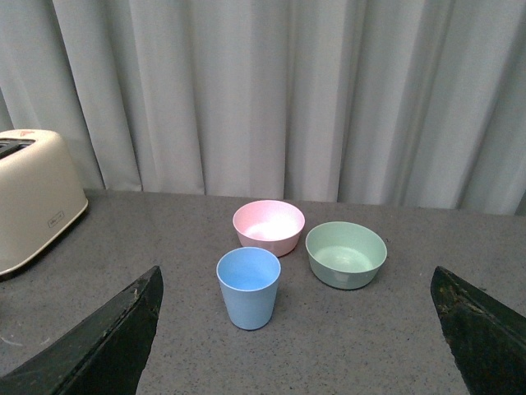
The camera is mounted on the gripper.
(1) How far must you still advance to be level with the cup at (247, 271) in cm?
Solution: About 25.6 cm
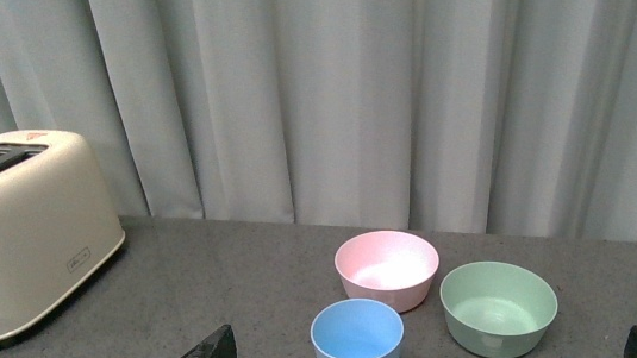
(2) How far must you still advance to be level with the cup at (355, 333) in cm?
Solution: About 25.6 cm
